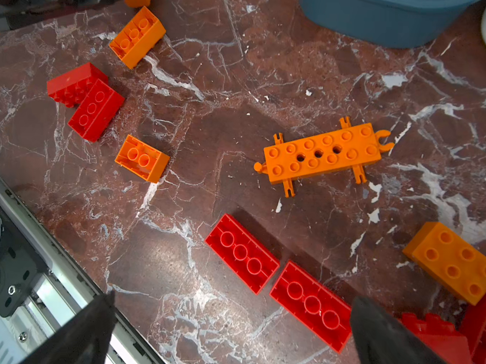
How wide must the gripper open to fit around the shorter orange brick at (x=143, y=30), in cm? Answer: 4.1 centimeters
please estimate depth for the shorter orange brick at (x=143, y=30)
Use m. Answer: 0.295 meters
